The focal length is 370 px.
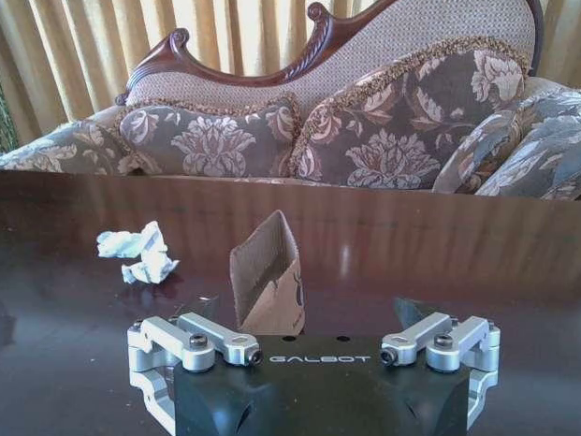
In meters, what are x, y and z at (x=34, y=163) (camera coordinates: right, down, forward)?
(-0.789, -0.169, 1.117)

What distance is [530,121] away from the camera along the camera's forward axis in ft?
3.531

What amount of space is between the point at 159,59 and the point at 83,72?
91.6 cm

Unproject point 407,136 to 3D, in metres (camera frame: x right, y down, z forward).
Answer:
(0.390, -0.273, 1.217)

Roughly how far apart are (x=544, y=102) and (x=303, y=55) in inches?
33.80

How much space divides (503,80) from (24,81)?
259.7 centimetres

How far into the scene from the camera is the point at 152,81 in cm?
153.7

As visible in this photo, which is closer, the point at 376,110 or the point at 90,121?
the point at 376,110

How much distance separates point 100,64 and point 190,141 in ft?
4.038

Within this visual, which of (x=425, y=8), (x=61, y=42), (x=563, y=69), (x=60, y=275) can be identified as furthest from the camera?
(x=61, y=42)

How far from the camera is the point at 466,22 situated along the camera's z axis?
1249mm

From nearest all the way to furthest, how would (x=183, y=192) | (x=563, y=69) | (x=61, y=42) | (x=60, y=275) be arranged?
(x=60, y=275)
(x=183, y=192)
(x=563, y=69)
(x=61, y=42)

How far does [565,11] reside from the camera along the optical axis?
1702mm

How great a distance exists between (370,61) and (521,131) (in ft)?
2.014

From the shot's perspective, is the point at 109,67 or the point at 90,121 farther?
the point at 109,67

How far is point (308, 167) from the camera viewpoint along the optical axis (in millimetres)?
1314

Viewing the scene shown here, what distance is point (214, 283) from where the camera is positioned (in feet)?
0.924

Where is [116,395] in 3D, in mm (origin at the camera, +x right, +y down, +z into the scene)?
(-99, 101, 205)

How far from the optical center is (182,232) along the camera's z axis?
34.4cm

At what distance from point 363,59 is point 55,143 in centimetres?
113.6

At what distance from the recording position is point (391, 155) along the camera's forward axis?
4.058 ft

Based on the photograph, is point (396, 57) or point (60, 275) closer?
point (60, 275)

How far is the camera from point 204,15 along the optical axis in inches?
75.87
